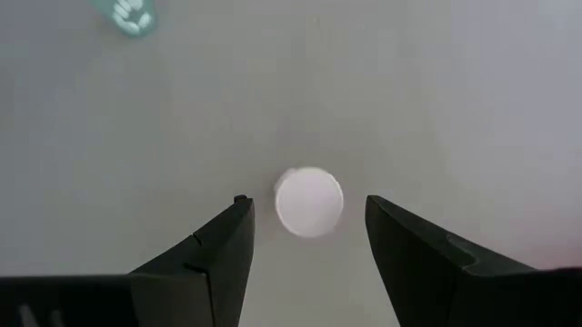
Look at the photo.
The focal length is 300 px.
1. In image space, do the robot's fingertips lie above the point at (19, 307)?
yes
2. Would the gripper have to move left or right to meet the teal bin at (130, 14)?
left
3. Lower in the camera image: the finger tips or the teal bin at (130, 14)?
the finger tips
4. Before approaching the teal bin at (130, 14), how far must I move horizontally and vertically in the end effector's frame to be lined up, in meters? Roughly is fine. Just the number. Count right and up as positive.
[-0.10, 0.08]
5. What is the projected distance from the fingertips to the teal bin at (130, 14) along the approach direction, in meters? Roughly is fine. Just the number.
0.09
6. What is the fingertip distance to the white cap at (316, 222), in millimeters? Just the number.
6
